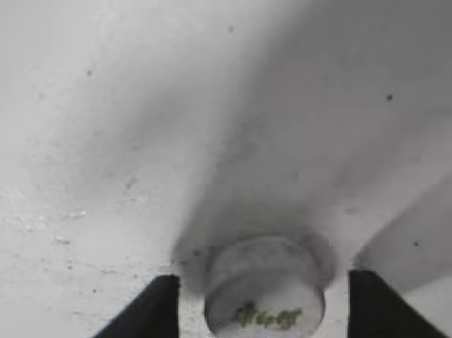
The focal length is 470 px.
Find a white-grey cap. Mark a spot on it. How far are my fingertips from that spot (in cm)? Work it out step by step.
Where the fingertips would meet: at (265, 311), depth ≈ 12.1 cm
White-grey cap: at (264, 305), depth ≈ 10.3 cm
Ahead = object depth − fingertip depth = 10.3 − 12.1 = -1.8 cm
Right of the fingertips ≈ 0.0 cm
Down from the fingertips ≈ -0.5 cm
Distance = √(ahead² + right² + down²) = √((-1.8)² + 0.0² + (-0.5)²) = 1.9 cm
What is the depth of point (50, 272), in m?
0.127
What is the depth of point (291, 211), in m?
0.108
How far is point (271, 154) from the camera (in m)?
0.100
